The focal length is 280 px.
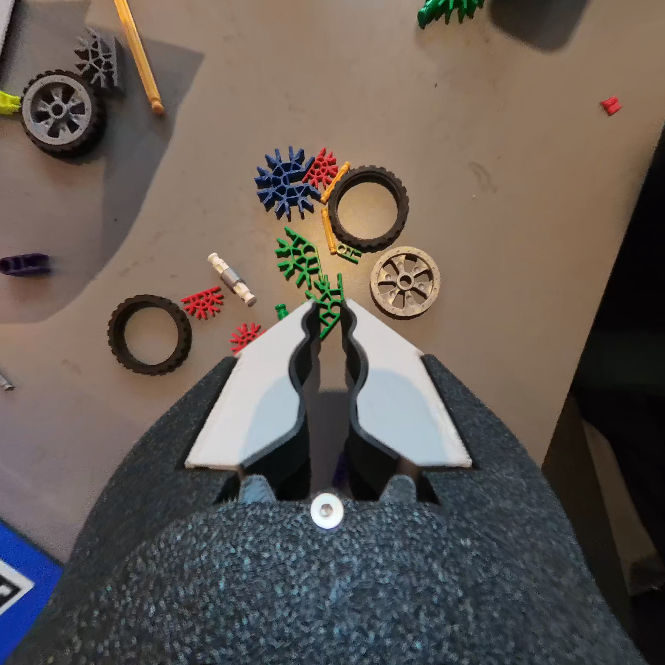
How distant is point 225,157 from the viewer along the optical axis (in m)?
0.16

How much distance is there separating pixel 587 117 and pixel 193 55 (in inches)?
8.94

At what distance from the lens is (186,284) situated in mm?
161

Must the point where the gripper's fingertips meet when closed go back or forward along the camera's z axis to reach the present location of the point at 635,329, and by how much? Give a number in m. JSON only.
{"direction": "forward", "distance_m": 0.034}

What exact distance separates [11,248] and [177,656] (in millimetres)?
227

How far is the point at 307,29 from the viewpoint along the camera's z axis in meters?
0.16

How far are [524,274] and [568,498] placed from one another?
166 mm

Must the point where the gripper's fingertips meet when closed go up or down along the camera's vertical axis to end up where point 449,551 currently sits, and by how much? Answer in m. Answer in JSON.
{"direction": "down", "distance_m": 0.052}

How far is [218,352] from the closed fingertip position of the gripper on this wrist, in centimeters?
7.2

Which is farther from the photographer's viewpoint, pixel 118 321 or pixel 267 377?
pixel 118 321

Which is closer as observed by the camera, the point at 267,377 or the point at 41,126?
the point at 267,377

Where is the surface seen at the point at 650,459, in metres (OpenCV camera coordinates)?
(0.229, 0.092, 0.201)

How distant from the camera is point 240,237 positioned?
0.16 metres

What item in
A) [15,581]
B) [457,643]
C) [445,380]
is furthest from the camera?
[15,581]

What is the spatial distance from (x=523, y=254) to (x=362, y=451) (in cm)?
15.3

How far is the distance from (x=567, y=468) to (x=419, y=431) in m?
0.21

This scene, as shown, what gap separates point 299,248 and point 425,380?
0.345ft

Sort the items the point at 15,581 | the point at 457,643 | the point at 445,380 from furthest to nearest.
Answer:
the point at 15,581 > the point at 445,380 > the point at 457,643

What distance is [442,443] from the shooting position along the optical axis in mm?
67

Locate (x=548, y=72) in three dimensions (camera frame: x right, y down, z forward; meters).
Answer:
(0.122, -0.147, 0.158)

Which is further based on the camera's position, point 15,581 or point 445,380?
point 15,581

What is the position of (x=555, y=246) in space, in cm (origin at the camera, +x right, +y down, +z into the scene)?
(12.7, -4.9, 15.9)

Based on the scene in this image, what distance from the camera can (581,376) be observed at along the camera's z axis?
21.7 cm

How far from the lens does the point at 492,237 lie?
159mm

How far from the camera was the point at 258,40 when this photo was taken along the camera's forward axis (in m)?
0.16

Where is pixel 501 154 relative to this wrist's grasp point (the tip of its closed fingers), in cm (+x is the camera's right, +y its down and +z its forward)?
(9.6, -8.6, 0.7)

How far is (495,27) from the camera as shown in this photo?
158 millimetres
